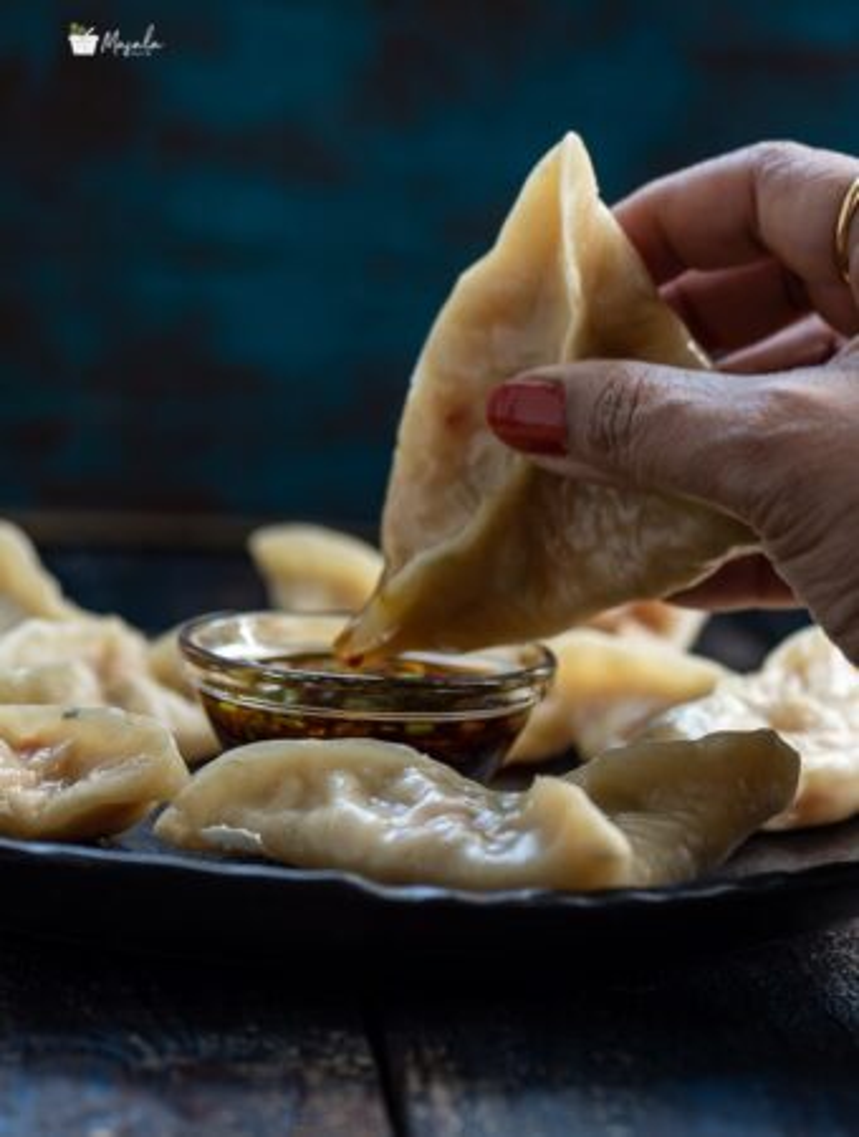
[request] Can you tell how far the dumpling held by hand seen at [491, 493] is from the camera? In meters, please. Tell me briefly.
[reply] It's roughly 0.545m from the lens.
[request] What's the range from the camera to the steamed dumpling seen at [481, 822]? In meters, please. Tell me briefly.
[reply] Close to 0.475m.
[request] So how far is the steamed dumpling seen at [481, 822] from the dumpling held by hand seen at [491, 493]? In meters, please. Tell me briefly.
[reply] Looks like 0.085m.
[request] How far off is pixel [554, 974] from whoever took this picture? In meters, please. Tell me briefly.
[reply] Close to 0.457m.
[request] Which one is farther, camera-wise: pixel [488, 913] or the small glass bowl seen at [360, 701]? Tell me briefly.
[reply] The small glass bowl seen at [360, 701] is deeper.
